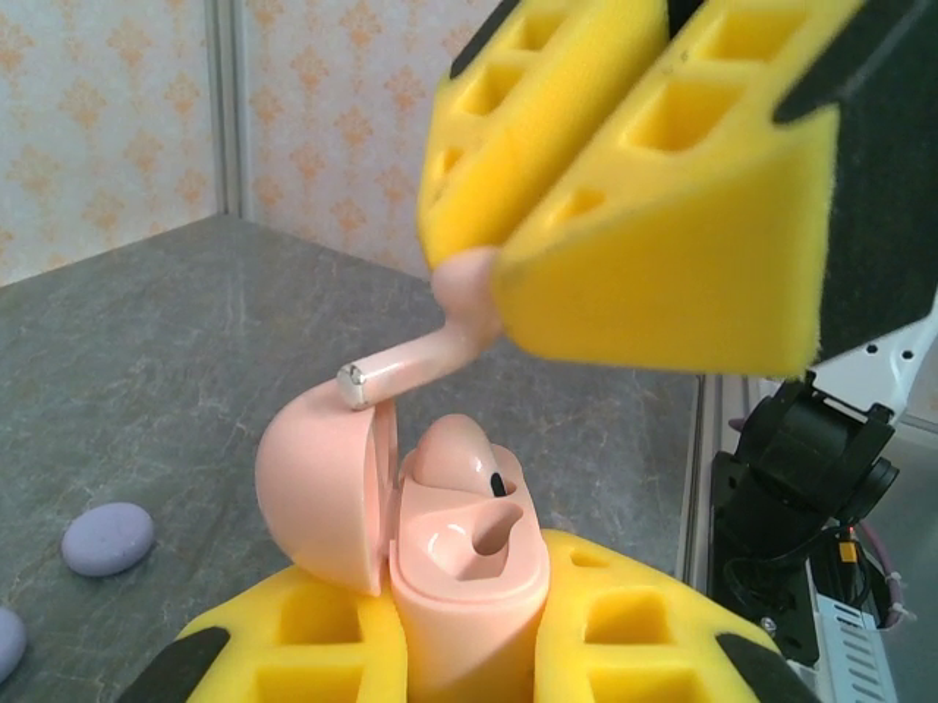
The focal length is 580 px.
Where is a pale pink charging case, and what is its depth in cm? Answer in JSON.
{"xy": [463, 552], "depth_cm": 7.7}
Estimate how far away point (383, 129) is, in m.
0.762
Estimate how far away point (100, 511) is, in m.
0.363
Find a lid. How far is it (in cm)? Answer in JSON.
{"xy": [327, 454], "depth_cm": 6.7}
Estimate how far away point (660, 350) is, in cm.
7.2
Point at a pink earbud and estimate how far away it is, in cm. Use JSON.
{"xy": [455, 457], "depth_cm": 8.8}
